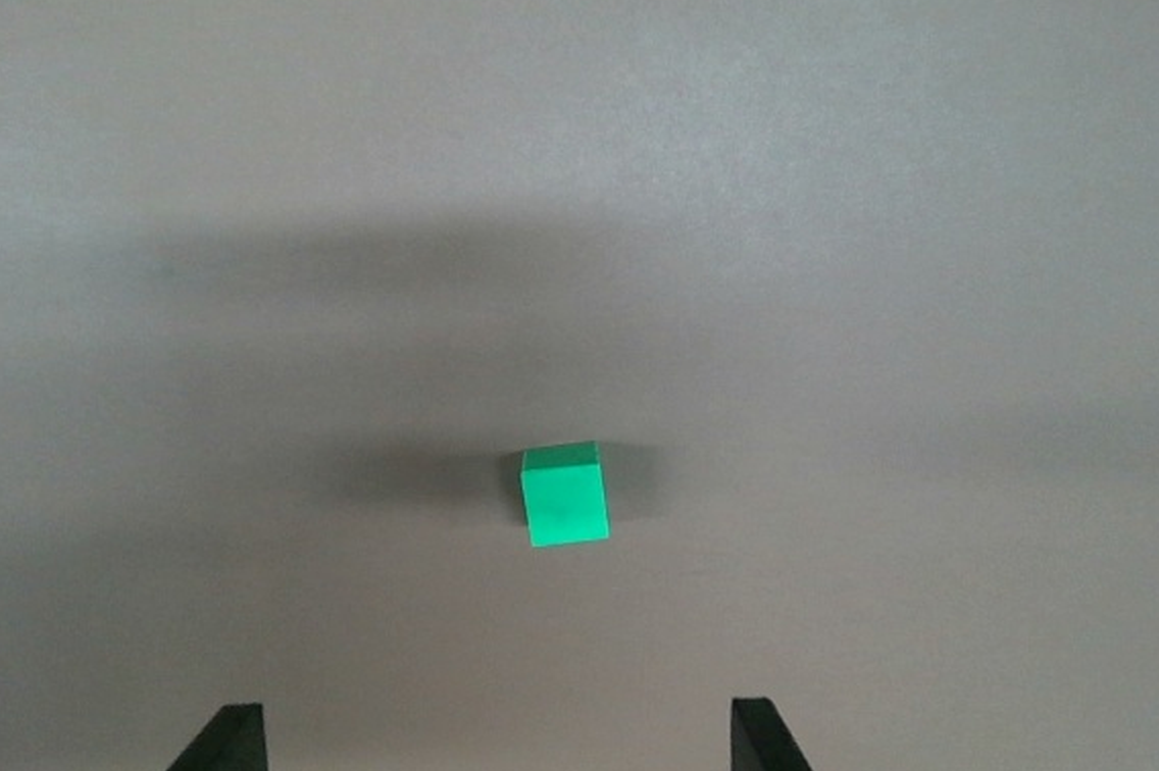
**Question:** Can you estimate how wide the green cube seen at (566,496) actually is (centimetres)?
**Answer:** 3.7

